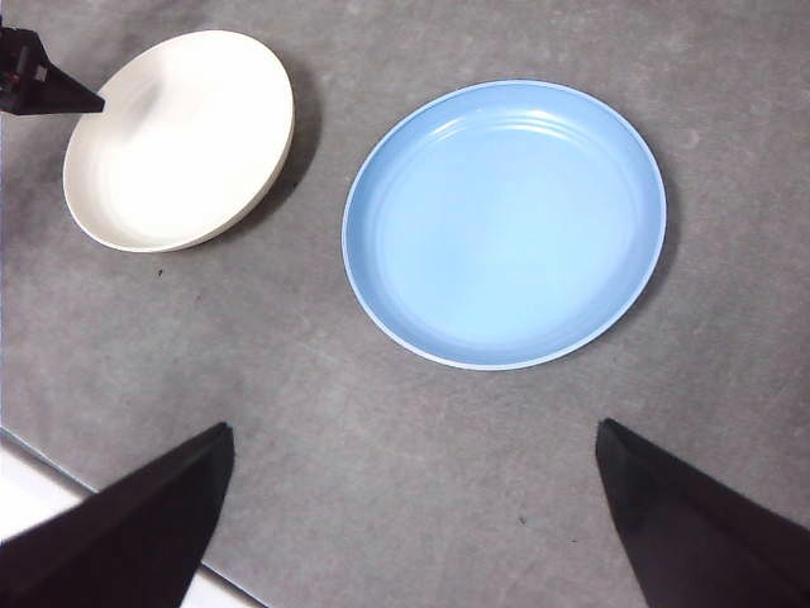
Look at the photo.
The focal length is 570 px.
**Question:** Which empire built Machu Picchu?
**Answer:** Machu Picchu was built by the Inca Empire.

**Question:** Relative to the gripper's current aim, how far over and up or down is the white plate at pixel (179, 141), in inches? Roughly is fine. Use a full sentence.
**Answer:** For the TCP to aim directly at the white plate at pixel (179, 141), the required in-plane correction is 8 inches left and 1 inch up.

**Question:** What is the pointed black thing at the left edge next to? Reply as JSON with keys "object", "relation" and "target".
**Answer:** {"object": "pointed black thing", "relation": "next to", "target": "white dish"}

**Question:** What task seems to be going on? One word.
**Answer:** Tableware-handling

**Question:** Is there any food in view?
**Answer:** No, none is visible.

